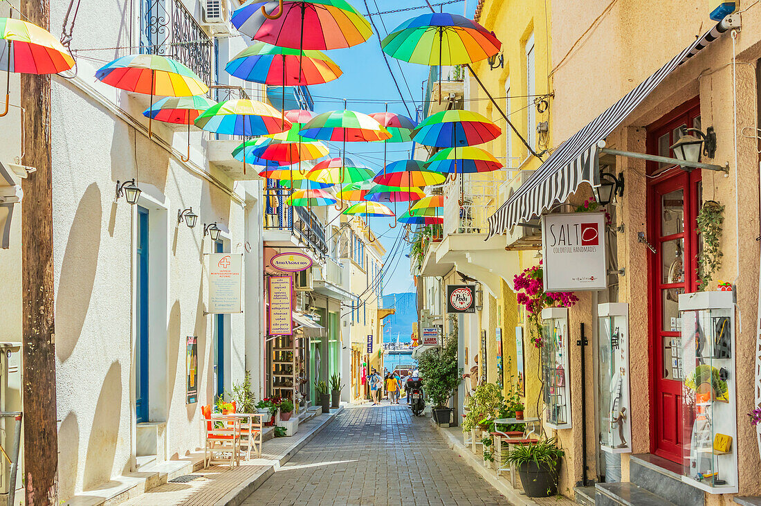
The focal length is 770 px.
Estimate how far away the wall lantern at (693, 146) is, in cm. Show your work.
Edges: (670, 147), (716, 147)
Real size ≈ 31.6 cm
Apparent size = 716 - 670 = 46 px
Distance = focal length × real size / apparent size = 770 × 31.6 / 46 = 529.0 cm
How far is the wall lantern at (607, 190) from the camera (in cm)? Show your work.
Edges: (602, 170), (602, 205)
Real size ≈ 33.2 cm
Apparent size = 205 - 170 = 35 px
Distance = focal length × real size / apparent size = 770 × 33.2 / 35 = 730.4 cm
